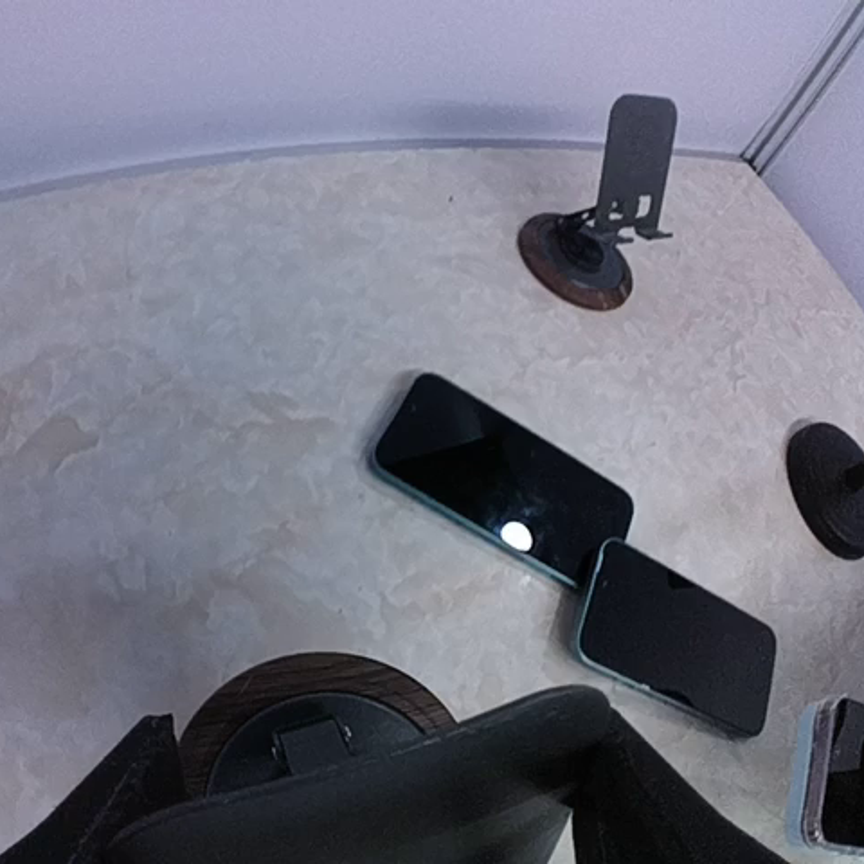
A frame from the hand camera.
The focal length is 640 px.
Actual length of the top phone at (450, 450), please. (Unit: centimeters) approx. 13.0 cm
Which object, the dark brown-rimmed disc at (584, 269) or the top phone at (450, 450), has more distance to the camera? the dark brown-rimmed disc
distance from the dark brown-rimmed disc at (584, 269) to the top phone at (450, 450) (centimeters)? approx. 19.5 cm
